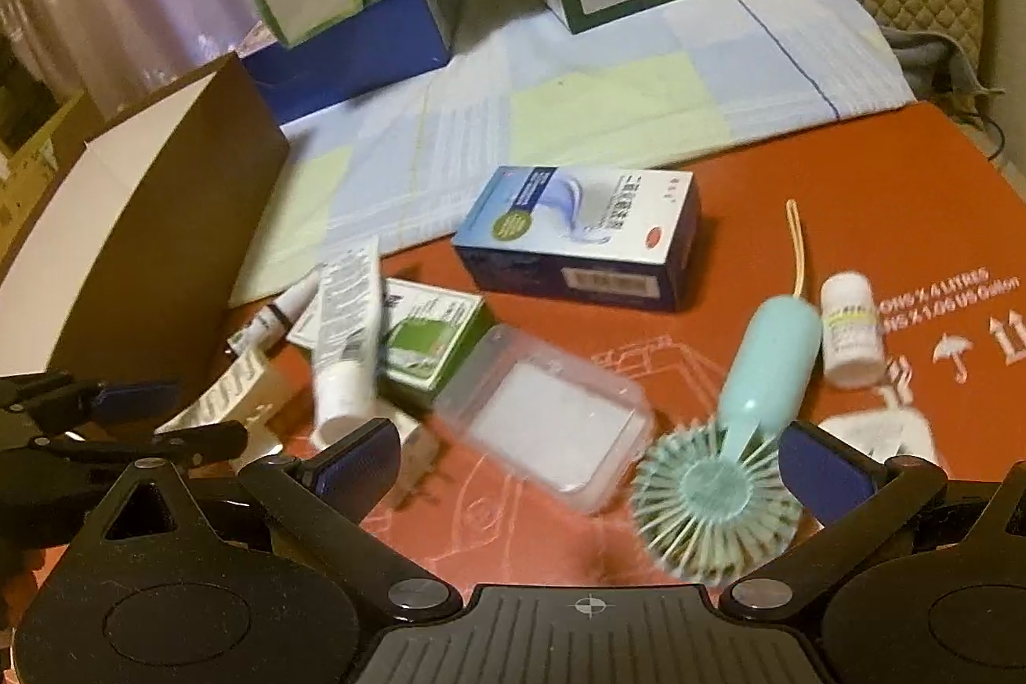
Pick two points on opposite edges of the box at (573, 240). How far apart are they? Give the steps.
Real size ≈ 7.3 cm
Opposite edges: (567, 298), (582, 168)
Size in pixels = √((582 − 567)² + (298 − 168)²) = 131 px
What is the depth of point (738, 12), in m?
0.474
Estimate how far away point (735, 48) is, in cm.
43.7
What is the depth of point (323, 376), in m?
0.253
